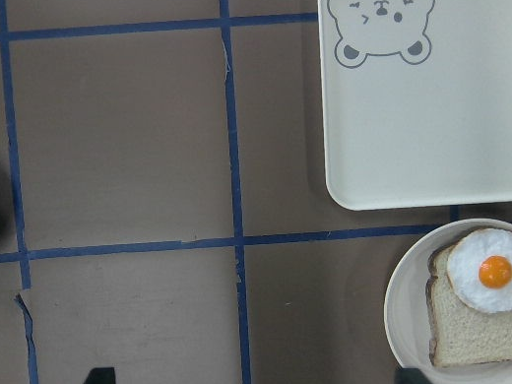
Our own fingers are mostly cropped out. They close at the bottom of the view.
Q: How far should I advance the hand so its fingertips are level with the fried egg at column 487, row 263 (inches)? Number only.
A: 12.6
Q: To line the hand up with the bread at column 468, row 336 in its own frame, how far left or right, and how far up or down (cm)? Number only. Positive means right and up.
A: 25.7, -11.0
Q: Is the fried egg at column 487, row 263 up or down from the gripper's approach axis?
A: down
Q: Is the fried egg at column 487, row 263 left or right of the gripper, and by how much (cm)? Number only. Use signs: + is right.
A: 27.0
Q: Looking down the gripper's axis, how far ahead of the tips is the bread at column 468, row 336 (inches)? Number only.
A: 12.8
